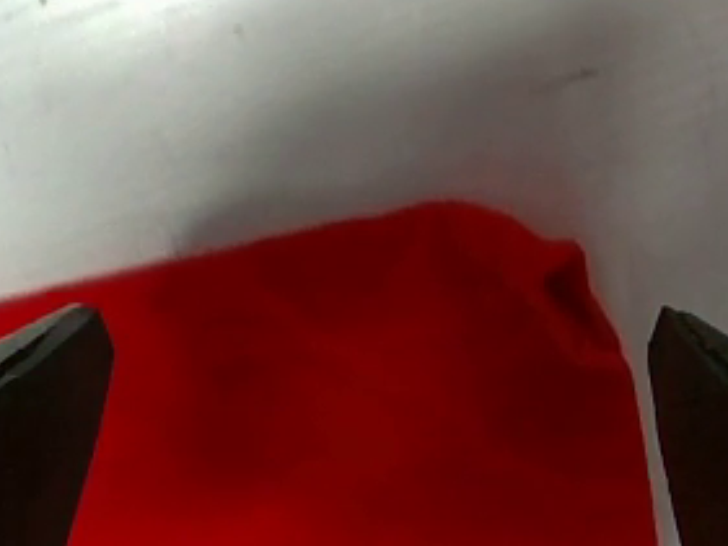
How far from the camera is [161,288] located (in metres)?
0.17

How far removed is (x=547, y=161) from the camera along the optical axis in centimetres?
15.7

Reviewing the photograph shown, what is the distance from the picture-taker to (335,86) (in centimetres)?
15.6

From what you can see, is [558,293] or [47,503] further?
[558,293]

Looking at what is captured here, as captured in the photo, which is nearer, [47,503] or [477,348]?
[47,503]

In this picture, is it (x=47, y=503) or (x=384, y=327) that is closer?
(x=47, y=503)

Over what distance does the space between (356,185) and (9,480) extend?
0.230ft

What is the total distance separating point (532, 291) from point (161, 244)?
0.06 m

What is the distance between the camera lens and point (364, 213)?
0.17 m

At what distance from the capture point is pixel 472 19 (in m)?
0.15

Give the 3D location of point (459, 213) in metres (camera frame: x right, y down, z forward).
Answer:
(0.016, -0.010, 0.162)

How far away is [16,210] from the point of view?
0.563 feet

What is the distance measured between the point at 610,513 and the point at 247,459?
0.07m

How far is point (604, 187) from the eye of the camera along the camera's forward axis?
0.16 m

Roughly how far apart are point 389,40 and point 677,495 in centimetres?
7.8

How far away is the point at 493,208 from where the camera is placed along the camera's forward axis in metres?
0.16

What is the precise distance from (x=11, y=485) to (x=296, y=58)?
0.07 meters

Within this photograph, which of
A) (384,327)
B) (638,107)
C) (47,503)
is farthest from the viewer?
(384,327)

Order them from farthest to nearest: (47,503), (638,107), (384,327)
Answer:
(384,327)
(638,107)
(47,503)

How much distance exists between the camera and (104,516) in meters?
0.20

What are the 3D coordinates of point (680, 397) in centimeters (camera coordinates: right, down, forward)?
(4.3, 1.7, 13.7)

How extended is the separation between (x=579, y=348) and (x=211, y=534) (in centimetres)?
7.8

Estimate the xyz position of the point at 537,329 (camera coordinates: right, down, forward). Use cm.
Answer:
(2.9, 0.9, 16.8)
